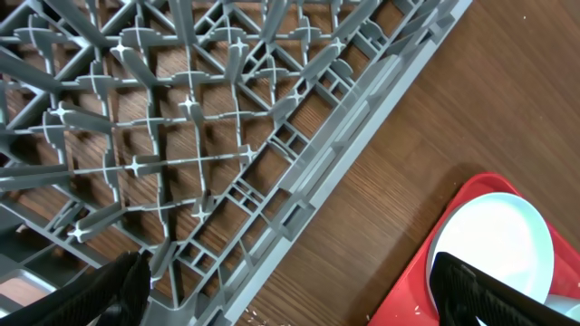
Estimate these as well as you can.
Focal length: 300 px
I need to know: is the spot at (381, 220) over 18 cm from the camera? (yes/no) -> Yes.
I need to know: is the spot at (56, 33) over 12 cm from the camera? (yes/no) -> Yes.
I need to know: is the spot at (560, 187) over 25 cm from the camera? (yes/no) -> Yes.
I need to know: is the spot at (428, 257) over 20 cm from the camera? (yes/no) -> Yes.
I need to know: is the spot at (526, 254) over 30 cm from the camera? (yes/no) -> Yes.
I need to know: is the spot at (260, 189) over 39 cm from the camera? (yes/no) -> No.
